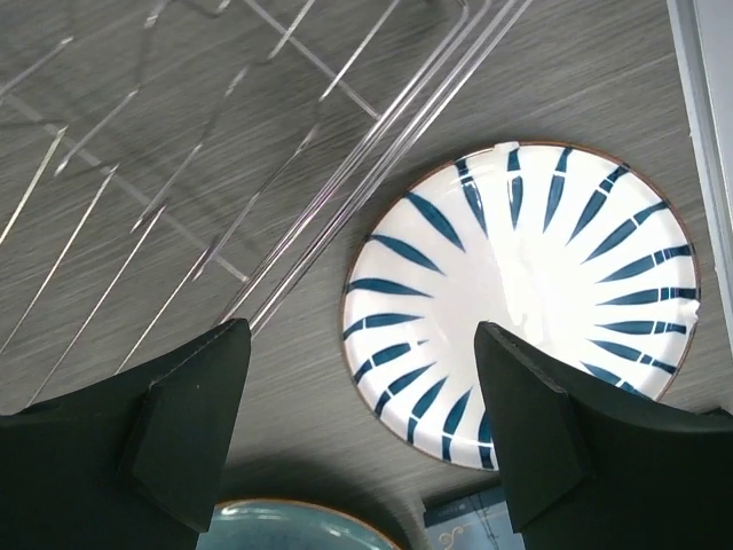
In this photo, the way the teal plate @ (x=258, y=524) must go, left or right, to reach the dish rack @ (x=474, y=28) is right.
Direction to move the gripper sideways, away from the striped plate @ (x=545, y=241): left.
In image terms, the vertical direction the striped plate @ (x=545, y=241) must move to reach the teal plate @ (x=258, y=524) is down.
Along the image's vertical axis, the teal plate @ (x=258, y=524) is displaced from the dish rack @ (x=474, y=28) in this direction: down.
